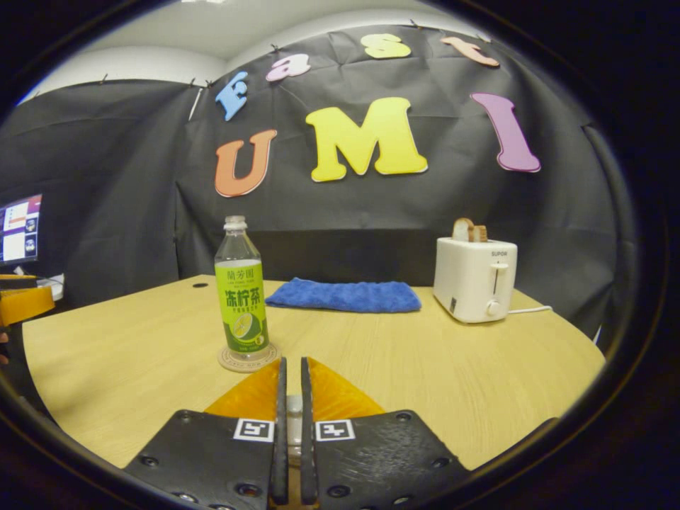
Q1. How much distance separates the camera from point (241, 350)?
A1. around 24 centimetres

Q2. How much distance separates the camera from point (121, 207)?
A2. around 67 centimetres

Q3. How much distance separates the camera from point (130, 195)?
A3. around 71 centimetres

Q4. How much distance separates the camera from point (119, 215)?
A4. around 67 centimetres

